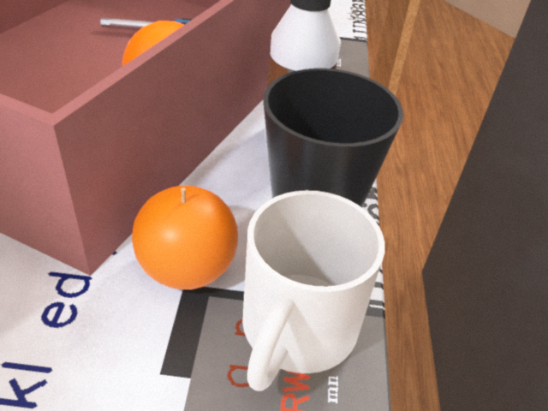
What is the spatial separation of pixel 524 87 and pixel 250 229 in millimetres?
919

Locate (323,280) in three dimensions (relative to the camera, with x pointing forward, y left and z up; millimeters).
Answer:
(366, -33, -50)

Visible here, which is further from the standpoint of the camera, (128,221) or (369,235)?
(128,221)

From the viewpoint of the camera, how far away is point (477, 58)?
2.62 m

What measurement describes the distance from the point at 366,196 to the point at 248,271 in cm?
11.9

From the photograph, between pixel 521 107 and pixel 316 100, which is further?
pixel 521 107

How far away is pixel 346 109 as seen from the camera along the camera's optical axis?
394 mm

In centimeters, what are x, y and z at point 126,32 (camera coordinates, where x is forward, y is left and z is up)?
(60.1, 16.3, 19.0)

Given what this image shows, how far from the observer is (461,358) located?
1202mm

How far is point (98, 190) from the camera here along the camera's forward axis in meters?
0.33

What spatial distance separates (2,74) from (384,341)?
431mm

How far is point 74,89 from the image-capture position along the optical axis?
51.3 cm

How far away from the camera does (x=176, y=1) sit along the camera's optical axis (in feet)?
2.20

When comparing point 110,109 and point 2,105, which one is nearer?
point 2,105

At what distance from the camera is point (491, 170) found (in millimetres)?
1151

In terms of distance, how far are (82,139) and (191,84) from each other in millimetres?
112

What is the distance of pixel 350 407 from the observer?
1.005ft

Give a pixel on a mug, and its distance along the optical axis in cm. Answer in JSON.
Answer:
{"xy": [312, 256], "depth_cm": 35.4}
